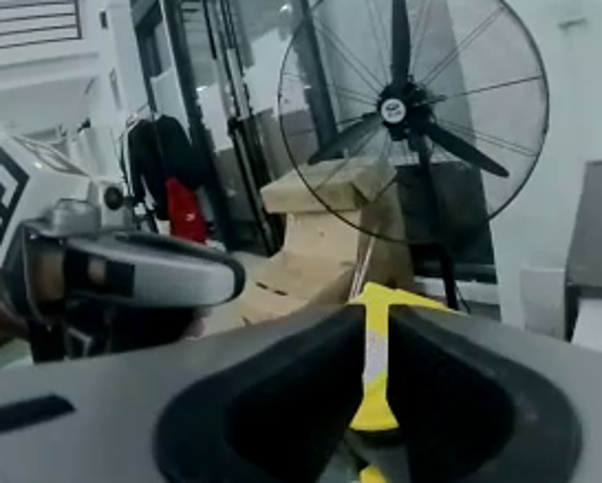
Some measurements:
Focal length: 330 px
Is the distance from the camera to the spot at 367,226 greater than the distance to the spot at 292,16? Answer: no
Find out if the spot at 276,76 is farther than 4 meters from the camera Answer: no
Depth comparison between the spot at 164,131 and the spot at 115,208: which is farther? Answer: the spot at 164,131
whats closer to the camera the spot at 91,314 or the spot at 230,153 Answer: the spot at 91,314
How far does the spot at 115,208 sit from the spot at 91,314? Report lengths in metres. Answer: 0.08 meters
